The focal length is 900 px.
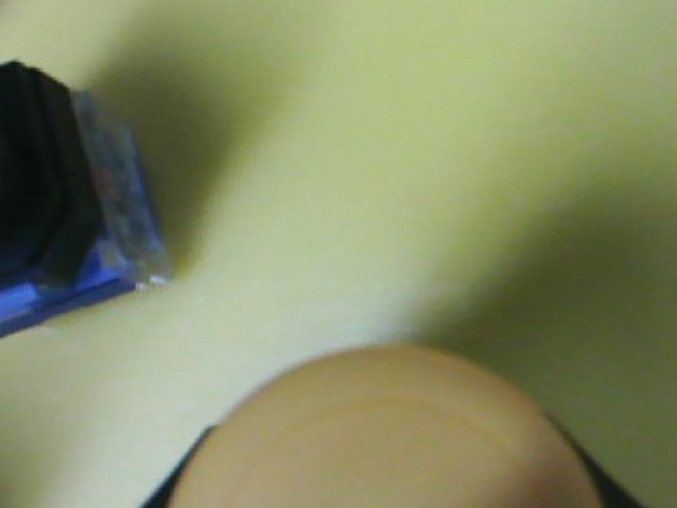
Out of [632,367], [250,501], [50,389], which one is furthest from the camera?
[50,389]

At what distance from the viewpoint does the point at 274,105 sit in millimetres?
176

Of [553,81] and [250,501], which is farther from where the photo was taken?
[553,81]

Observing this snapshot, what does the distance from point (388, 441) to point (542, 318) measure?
8.6 centimetres

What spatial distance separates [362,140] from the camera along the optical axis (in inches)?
6.75

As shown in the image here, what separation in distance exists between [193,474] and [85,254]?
3.04 inches

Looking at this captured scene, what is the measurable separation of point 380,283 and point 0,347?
76mm

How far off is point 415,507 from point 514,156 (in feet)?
0.326

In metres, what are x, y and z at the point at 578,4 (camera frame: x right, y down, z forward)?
(0.045, -0.046, 0.167)

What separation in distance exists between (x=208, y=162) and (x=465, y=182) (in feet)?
0.165

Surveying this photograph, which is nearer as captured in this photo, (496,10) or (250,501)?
(250,501)

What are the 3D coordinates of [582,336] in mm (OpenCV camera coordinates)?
(43, 15, 158)

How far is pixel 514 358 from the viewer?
0.160 meters

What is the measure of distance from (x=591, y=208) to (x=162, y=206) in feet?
0.267

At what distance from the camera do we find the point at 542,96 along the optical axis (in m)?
0.166

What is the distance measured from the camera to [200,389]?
17.0cm

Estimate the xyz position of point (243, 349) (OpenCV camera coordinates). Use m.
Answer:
(-0.018, 0.018, 0.170)

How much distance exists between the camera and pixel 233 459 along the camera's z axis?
0.267ft

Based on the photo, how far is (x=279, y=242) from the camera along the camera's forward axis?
0.172m

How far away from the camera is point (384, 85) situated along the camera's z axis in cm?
17.2

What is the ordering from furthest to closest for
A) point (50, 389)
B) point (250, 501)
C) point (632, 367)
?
1. point (50, 389)
2. point (632, 367)
3. point (250, 501)

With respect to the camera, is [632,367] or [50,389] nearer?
[632,367]

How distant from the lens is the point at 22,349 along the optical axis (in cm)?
17.8
